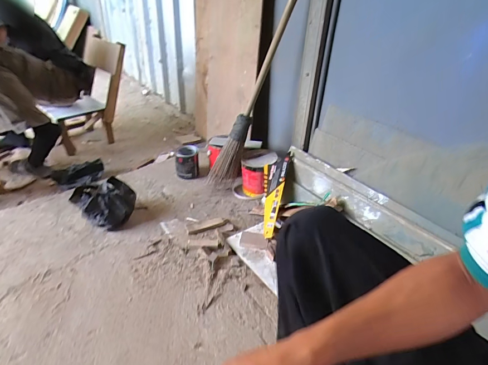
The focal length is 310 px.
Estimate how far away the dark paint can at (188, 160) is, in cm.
143.3
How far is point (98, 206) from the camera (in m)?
1.10
